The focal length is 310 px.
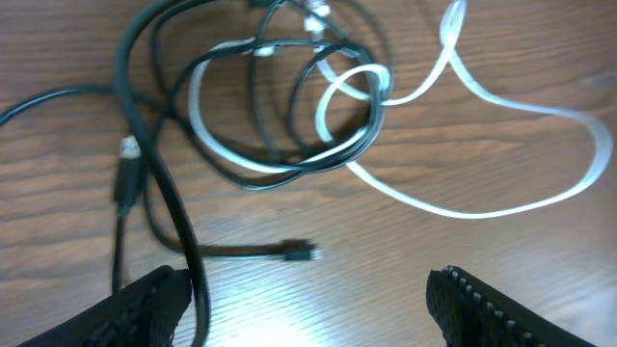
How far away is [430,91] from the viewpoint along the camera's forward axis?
10.28 inches

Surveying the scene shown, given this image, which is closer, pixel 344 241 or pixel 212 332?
pixel 212 332

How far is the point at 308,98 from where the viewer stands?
0.743 ft

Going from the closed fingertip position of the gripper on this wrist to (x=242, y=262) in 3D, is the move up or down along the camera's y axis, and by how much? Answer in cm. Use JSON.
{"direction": "down", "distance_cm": 2.5}

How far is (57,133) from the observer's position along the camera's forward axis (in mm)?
177

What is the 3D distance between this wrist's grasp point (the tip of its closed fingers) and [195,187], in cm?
13.0

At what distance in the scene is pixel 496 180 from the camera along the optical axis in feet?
0.924

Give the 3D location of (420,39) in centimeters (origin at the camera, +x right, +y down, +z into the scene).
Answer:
(9.2, -11.2, 26.0)

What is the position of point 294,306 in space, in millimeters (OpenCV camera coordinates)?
(-11, 93, 219)

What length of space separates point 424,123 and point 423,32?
0.254ft

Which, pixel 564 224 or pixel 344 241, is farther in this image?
pixel 564 224

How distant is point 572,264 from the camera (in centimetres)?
31.0

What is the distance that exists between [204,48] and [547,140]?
1.054 ft

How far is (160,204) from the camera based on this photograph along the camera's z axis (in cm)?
19.3

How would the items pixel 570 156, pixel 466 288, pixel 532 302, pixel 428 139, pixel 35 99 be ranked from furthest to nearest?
pixel 570 156 > pixel 532 302 > pixel 428 139 > pixel 35 99 > pixel 466 288

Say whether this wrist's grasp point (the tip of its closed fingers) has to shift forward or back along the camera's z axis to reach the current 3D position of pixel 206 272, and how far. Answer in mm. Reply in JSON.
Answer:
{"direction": "forward", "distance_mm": 106}

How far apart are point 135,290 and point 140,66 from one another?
0.164 metres

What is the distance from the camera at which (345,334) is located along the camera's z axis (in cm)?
23.0

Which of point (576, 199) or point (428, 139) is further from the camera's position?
point (576, 199)

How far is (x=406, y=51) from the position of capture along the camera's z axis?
0.835 feet

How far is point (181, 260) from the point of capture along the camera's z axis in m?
0.196

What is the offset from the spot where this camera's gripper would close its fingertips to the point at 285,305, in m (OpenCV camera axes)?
(-0.016, 0.057, 0.121)

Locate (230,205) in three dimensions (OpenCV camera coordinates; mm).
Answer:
(-53, 21, 207)

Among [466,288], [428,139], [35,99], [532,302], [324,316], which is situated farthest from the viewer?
[532,302]

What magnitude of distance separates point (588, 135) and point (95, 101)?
441 mm

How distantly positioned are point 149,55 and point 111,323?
177 millimetres

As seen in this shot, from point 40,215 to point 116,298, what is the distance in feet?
0.489
